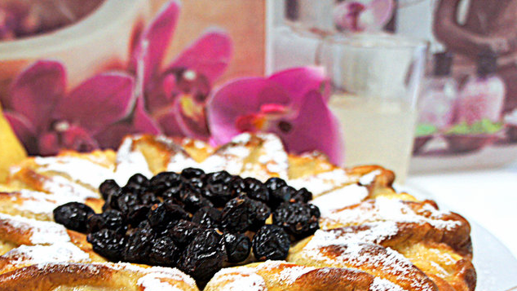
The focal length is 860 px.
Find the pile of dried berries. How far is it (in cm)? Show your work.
Pixel: (193, 219)
Endpoints: (59, 222), (318, 217)
Size in pixels = √((318 - 59)² + (222 - 217)²) = 259 px
Real size ≈ 12.5 cm
Depth = focal length × real size / size in pixels = 860 × 12.5 / 259 = 41.5 cm
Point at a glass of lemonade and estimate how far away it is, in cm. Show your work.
Pixel: (374, 95)
Endpoints: (366, 33), (397, 182)
Size in pixels = √((397 - 366)² + (182 - 33)²) = 152 px
Real size ≈ 10.5 cm
Depth = focal length × real size / size in pixels = 860 × 10.5 / 152 = 59.4 cm
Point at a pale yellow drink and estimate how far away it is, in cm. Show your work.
Pixel: (376, 131)
Endpoints: (333, 94), (408, 160)
Size in pixels = √((408 - 333)² + (160 - 94)²) = 100 px
Real size ≈ 7.0 cm
Depth = focal length × real size / size in pixels = 860 × 7.0 / 100 = 60.2 cm
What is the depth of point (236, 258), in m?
0.398
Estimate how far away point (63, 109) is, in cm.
65.2
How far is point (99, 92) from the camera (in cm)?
65.3
